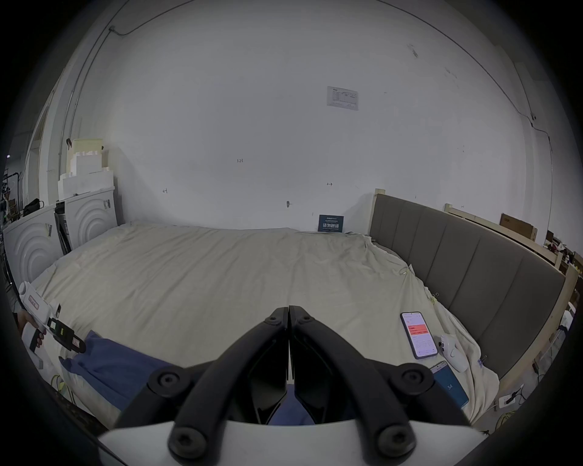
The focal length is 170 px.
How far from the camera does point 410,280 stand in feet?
1.791

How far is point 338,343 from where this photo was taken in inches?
2.51

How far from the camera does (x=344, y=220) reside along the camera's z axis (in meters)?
1.187

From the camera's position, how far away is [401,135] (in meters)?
0.980

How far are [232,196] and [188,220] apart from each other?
0.411m

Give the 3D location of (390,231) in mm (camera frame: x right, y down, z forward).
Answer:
(527, -11, 821)

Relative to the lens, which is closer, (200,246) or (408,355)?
(408,355)

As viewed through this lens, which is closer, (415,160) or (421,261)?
(421,261)

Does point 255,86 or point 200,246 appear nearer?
point 200,246

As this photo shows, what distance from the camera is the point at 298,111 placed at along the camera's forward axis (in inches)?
37.16

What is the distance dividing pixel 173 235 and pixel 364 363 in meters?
1.145

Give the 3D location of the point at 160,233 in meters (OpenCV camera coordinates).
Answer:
(-0.843, 0.001, 0.902)

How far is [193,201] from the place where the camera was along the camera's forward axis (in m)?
1.119

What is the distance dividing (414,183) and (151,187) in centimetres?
210.1

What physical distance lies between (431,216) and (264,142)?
3.341 feet

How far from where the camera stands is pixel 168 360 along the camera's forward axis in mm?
245

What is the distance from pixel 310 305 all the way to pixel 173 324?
39.3 cm

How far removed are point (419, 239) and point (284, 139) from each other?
3.127ft

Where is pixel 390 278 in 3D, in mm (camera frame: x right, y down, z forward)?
(385, 176, 587)

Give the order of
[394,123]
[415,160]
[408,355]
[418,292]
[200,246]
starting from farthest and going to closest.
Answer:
[415,160] → [394,123] → [200,246] → [418,292] → [408,355]

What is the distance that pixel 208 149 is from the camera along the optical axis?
1.007m

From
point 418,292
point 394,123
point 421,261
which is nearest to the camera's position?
point 418,292

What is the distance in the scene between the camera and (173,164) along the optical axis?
3.358ft
